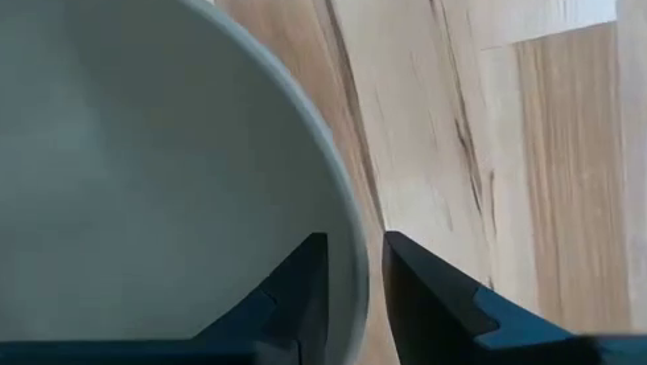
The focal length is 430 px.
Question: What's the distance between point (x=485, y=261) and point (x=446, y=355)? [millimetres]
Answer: It comes to 117 millimetres.

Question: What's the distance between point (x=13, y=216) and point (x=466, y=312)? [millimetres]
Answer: It comes to 169 millimetres.

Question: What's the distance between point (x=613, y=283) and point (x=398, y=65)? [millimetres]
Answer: It comes to 121 millimetres.

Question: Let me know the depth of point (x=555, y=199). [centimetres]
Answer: The depth is 16.2 centimetres.

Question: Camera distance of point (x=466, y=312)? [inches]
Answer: The depth is 2.6 inches.

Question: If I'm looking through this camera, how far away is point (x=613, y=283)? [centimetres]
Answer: Estimated at 16.9 centimetres.

